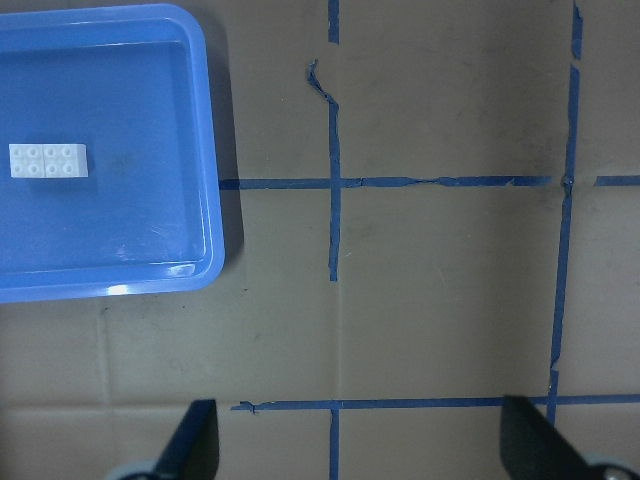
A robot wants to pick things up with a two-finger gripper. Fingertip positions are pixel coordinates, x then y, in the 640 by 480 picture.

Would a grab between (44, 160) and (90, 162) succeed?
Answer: No

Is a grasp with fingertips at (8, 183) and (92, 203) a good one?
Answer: No

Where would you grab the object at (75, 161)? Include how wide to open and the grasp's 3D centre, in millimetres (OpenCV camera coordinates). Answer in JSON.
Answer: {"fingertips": [[51, 135], [55, 187]], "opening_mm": 51, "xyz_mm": [-265, -78, 458]}

